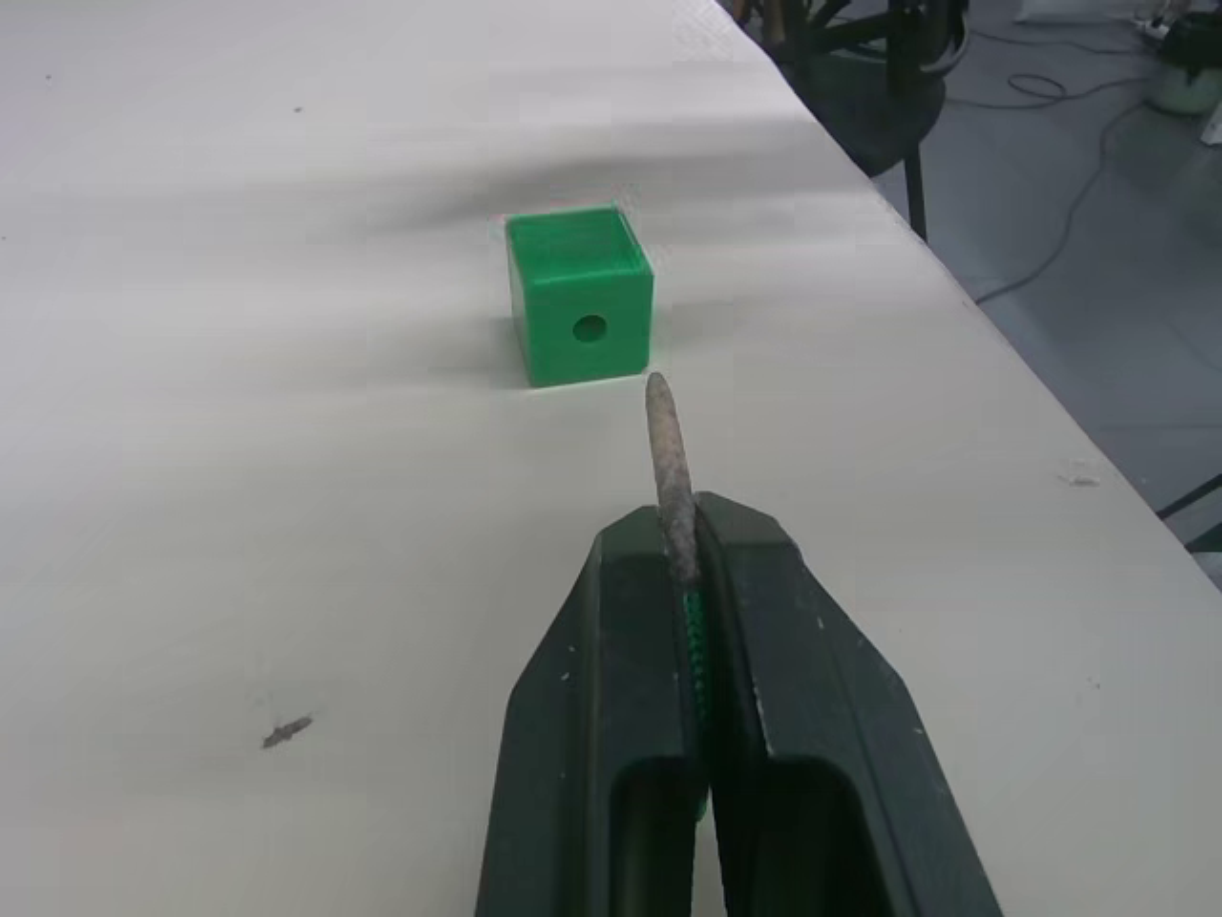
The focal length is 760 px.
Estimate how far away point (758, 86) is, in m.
0.32
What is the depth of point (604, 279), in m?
0.16
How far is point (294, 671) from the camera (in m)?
0.12
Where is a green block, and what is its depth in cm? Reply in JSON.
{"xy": [579, 268], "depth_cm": 15.8}
